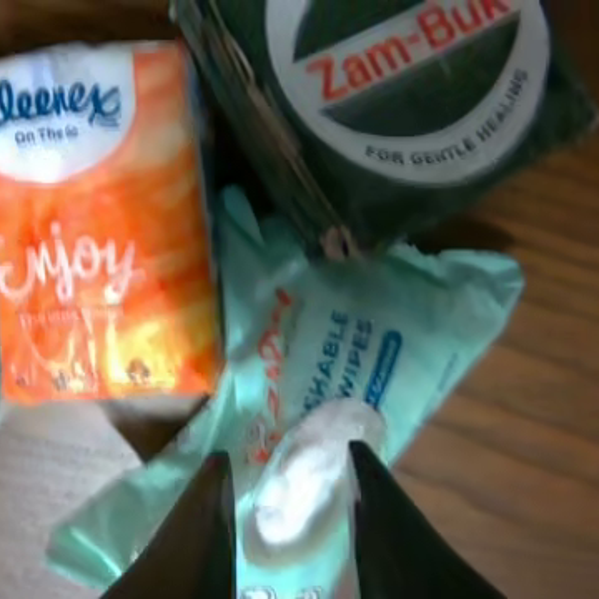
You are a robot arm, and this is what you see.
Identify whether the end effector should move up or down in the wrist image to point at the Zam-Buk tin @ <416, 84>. up
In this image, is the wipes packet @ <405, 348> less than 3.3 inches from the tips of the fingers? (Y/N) Y
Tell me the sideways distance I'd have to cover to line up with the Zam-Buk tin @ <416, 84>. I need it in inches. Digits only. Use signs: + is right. 1.0
